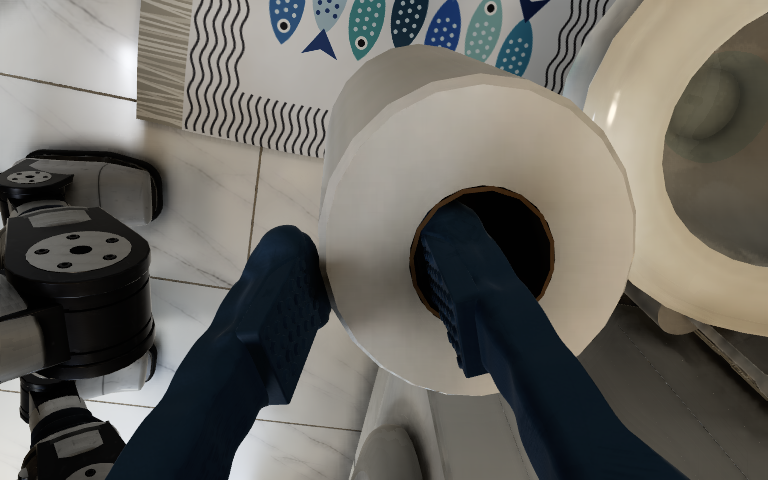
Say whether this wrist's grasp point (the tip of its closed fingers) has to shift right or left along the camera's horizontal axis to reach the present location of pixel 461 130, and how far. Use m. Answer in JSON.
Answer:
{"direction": "right", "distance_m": 0.021}

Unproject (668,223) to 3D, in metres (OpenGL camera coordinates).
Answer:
(0.233, 0.013, -0.405)

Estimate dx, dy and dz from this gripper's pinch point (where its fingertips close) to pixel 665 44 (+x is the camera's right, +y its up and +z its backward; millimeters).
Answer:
(199, 141, -208)

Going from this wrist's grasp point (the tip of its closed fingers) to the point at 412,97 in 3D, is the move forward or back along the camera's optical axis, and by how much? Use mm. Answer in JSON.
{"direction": "back", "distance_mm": 29}

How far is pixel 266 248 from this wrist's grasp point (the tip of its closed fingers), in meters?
0.029

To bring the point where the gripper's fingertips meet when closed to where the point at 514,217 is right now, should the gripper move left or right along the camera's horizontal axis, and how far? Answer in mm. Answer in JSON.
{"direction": "right", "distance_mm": 43}

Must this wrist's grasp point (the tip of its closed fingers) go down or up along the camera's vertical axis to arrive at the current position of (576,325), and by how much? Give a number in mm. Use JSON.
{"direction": "down", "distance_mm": 18}

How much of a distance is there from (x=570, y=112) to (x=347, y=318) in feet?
0.238

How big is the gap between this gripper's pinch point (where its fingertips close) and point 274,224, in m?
0.721

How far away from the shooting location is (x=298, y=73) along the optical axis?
72.8cm

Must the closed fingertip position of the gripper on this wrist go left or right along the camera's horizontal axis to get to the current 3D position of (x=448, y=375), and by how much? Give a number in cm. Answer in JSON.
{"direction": "right", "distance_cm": 2.2}

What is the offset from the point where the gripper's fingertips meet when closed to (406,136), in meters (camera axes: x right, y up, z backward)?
(0.009, 0.028, 0.027)

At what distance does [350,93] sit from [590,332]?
0.338 ft

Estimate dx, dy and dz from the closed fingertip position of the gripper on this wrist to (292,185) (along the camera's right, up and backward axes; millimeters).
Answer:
(-145, 94, -670)

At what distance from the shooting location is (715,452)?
0.600 m

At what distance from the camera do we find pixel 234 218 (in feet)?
2.702

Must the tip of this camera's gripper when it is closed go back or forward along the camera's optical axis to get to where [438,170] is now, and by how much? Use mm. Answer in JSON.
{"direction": "back", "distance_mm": 23}

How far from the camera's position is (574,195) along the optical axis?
0.118m

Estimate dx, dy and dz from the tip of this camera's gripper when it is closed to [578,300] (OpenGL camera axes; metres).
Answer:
(0.055, -0.011, 0.004)
